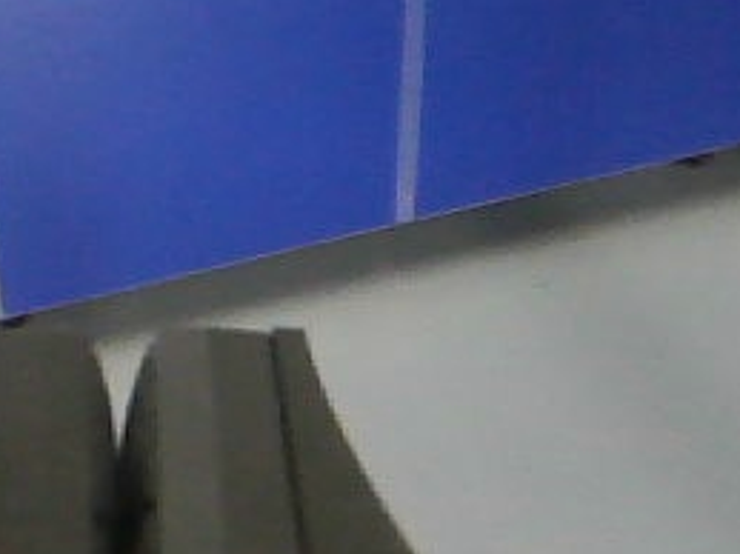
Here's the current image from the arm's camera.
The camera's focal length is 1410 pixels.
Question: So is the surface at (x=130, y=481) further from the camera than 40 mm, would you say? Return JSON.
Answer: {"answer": true}

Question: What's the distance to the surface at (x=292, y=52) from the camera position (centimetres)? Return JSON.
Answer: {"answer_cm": 112.3}

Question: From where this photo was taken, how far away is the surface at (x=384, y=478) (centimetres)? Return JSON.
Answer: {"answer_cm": 123.6}

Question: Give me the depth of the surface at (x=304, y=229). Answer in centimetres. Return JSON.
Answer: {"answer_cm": 126.1}

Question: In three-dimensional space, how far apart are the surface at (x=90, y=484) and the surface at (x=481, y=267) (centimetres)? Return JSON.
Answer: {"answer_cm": 132.4}

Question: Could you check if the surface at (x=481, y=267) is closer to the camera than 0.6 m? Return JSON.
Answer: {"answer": false}

